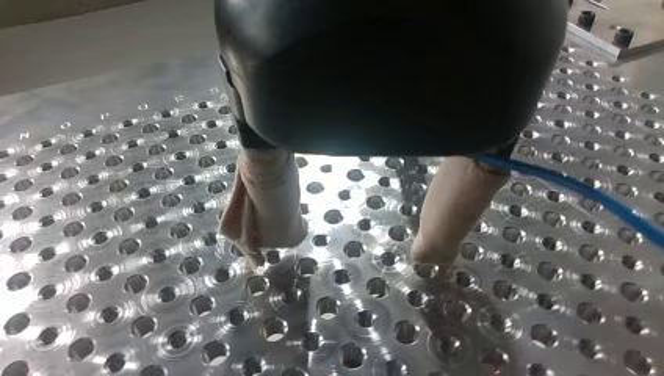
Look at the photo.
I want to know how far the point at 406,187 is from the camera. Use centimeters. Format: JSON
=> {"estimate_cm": 21.2}
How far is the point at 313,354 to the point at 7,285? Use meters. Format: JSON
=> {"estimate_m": 0.119}
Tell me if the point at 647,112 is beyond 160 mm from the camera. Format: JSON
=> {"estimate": true}
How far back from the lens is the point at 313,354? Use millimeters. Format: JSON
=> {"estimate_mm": 154}
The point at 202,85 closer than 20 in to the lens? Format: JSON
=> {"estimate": true}
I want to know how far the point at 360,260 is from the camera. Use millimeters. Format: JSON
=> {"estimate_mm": 182}
